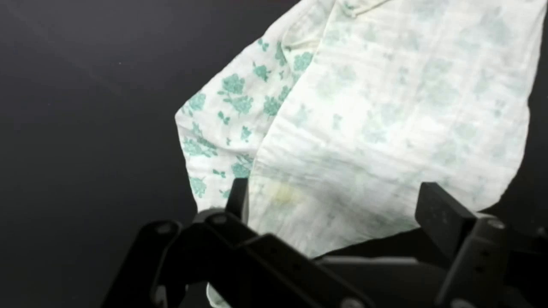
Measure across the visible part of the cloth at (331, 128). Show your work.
Physical size ≈ 21.0 cm
Edges: (178, 128), (527, 128)
Size in the image = 527 - 178 = 349 px
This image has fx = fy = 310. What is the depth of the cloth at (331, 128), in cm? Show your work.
Distance from the camera = focal length · physical size / size in the image = 310 · 21.0 / 349 = 18.7 cm
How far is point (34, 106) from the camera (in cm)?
25.0
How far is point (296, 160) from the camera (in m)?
0.20
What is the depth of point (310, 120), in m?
0.19
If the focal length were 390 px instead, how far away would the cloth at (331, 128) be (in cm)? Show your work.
Distance from the camera = focal length · physical size / size in the image = 390 · 21.0 / 349 = 23.5 cm
